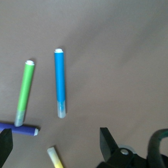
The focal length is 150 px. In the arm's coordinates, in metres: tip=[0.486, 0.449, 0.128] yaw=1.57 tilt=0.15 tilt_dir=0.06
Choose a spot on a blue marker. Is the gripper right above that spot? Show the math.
Blue marker: at (60, 82)
Where the gripper would land: (58, 92)
Gap right in the picture ≈ 0.004 m
Gap up in the picture ≈ 0.019 m
Picture right, in the arm's axes = (cos(yaw), sin(yaw)) = (cos(1.57), sin(1.57)) = (0.001, 1.000)
Picture up, in the arm's axes = (-sin(yaw), cos(yaw)) = (-1.000, 0.001)
Move = gap right × picture right + gap up × picture up = 0.004 × (0.001, 1.000) + 0.019 × (-1.000, 0.001) = (-0.019, 0.004) m
New position = tip + move = (0.486, 0.449) + (-0.019, 0.004) = (0.467, 0.453) m
Distance to move = √((-0.019)² + 0.004²) = 0.019 m
Lined up (within 0.02 m)? 0.019 < 0.02, so yes
